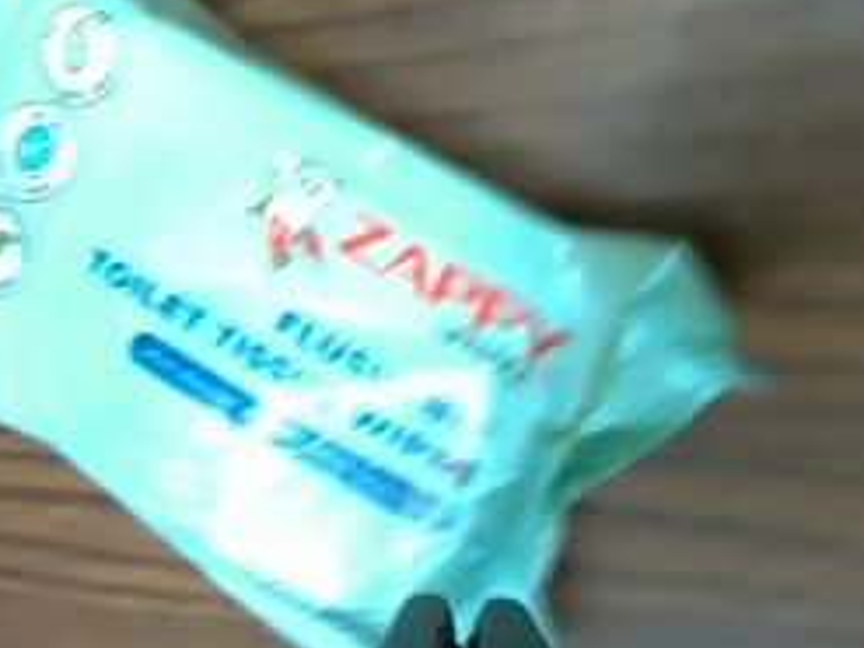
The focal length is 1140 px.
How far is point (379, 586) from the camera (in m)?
0.150
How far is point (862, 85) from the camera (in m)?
0.154
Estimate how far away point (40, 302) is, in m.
0.161
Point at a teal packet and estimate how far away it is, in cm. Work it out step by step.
Location: (334, 355)
Edges: (161, 533), (386, 134)
Apparent size = √((386 - 161)² + (533 - 134)²) = 458 px
Real size ≈ 6.4 cm
Depth = focal length × real size / apparent size = 1140 × 6.4 / 458 = 15.9 cm
